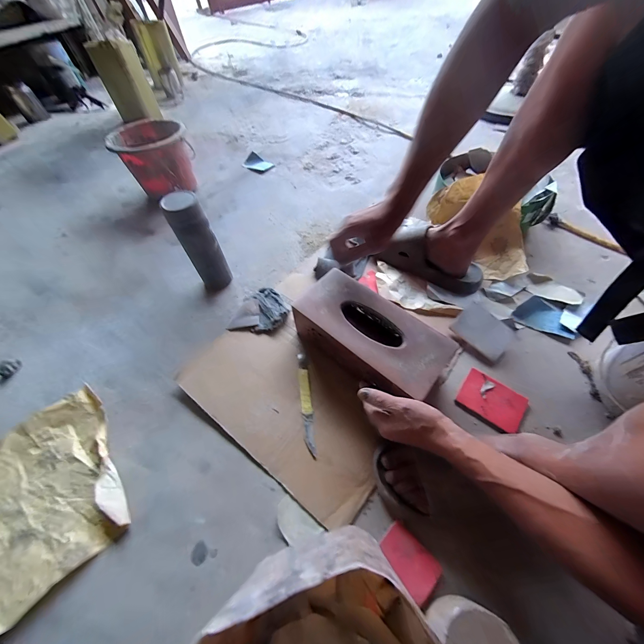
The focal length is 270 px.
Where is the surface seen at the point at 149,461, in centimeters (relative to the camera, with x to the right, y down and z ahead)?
(-28.1, 22.8, 44.1)

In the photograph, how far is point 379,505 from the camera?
1.303 ft

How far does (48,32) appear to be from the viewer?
118.3 cm

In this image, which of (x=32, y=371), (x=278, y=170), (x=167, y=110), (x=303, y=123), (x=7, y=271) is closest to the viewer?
(x=32, y=371)

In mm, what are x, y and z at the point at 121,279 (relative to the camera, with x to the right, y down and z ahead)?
(-477, -101, 644)

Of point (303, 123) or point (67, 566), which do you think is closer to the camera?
point (67, 566)

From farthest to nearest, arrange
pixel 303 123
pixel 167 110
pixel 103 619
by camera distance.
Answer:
pixel 167 110
pixel 303 123
pixel 103 619

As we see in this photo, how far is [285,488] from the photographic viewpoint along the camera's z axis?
1.338ft

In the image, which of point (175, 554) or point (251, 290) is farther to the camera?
point (251, 290)

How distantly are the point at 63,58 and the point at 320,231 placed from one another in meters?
1.594

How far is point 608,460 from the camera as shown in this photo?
19.1 cm

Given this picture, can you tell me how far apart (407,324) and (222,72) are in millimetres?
2045

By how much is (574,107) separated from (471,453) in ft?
1.614

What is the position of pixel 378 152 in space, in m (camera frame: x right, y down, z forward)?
(0.207, -0.619, 0.991)

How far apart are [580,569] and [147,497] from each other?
51.6 cm

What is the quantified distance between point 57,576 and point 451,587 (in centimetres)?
50.7

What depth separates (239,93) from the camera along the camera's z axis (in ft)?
4.568

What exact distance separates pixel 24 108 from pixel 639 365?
2.222 metres

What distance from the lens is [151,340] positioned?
1.839 ft

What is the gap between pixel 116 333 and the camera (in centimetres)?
57.4

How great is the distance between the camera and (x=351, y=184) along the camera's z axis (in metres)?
0.895

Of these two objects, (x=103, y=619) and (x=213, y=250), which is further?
(x=213, y=250)

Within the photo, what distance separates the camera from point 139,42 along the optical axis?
1.290 m
